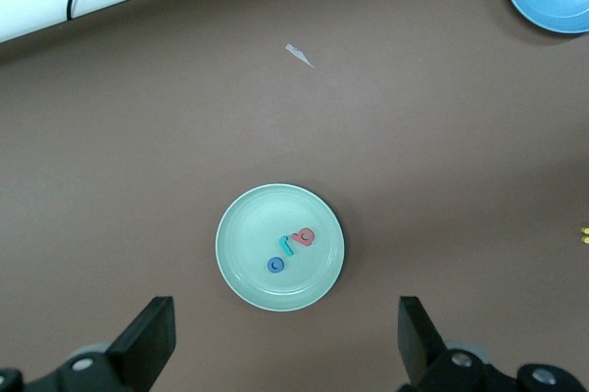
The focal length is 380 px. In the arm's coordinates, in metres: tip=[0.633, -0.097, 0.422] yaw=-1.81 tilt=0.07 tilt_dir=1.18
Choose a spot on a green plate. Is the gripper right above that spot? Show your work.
Green plate: at (268, 213)
Where the gripper would land: (326, 179)
Error right in the image ≈ -0.091 m
Error up in the image ≈ -0.051 m
Image right, in the arm's axes = (cos(yaw), sin(yaw)) = (cos(-1.81), sin(-1.81)) = (-0.237, -0.972)
Image up, in the arm's axes = (-sin(yaw), cos(yaw)) = (0.972, -0.237)
Move = error right * image right + error up * image up = -0.091 * (-0.237, -0.972) + (-0.051) * (0.972, -0.237) = (-0.028, 0.101) m
Target = tip + move = (0.633, -0.097) + (-0.028, 0.101) = (0.605, 0.004) m
Length of the move = sqrt((-0.028)^2 + 0.101^2) = 0.105 m
Lined up (within 0.02 m)? 0.105 >= 0.02, so no
